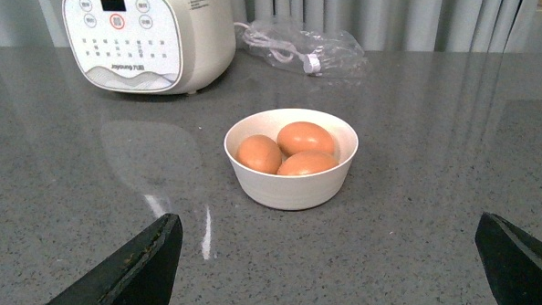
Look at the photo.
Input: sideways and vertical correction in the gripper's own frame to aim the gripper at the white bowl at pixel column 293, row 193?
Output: left: 0.8 cm, down: 11.0 cm
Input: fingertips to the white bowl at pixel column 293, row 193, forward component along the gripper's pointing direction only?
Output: 15.5 cm
